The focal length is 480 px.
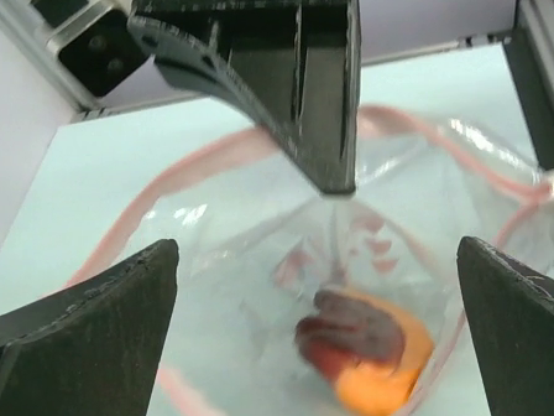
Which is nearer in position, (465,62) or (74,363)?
(74,363)

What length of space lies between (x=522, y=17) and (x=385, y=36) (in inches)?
7.64

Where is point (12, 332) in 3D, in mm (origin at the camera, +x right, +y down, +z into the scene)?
(-43, 20, 84)

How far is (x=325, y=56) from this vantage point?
0.636ft

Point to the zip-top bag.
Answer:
(234, 266)

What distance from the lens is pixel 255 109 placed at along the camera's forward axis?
195 mm

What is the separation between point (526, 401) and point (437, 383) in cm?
33.8

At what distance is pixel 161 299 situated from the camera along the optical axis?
0.138 m

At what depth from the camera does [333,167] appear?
7.07 inches

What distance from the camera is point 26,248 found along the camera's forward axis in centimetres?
66.7

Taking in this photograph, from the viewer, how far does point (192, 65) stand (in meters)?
0.220

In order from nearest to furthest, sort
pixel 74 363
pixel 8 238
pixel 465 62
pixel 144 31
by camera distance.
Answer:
pixel 74 363 < pixel 144 31 < pixel 465 62 < pixel 8 238

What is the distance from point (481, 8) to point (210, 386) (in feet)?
1.992

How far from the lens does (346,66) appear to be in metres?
0.188

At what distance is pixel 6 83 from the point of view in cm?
74.1

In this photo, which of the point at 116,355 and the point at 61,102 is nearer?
the point at 116,355

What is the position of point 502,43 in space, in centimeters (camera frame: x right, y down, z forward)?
(30.3, -22.2, 61.6)

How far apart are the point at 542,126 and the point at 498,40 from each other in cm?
18.6
